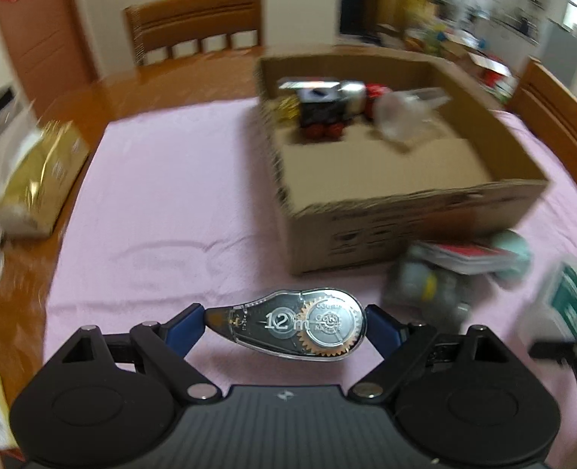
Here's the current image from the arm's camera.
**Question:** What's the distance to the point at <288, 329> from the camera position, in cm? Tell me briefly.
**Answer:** 13 centimeters or so.

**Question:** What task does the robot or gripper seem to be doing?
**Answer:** Picking up or moving a small item

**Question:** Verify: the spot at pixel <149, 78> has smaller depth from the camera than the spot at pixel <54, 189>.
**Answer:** No

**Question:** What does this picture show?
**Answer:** A black gripper holds a shiny, rounded item with a gear design over a table with a pale pink cloth, near an open box containing a few small items.

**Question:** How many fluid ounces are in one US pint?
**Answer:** 16 fluid ounces

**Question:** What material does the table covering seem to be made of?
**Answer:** Fabric

